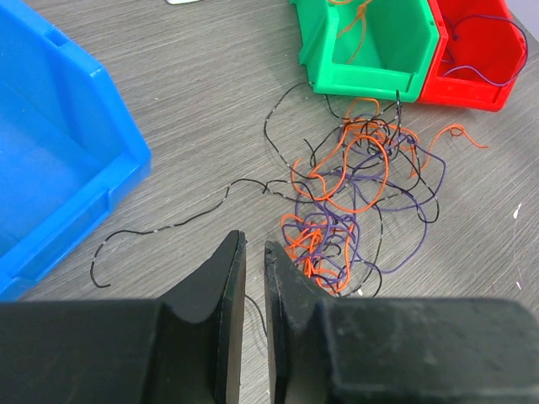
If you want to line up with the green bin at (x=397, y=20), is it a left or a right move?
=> right
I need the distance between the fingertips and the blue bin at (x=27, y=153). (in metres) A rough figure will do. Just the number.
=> 0.23
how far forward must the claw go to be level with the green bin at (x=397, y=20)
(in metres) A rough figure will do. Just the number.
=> 0.34
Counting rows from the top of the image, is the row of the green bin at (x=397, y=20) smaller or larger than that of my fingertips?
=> smaller
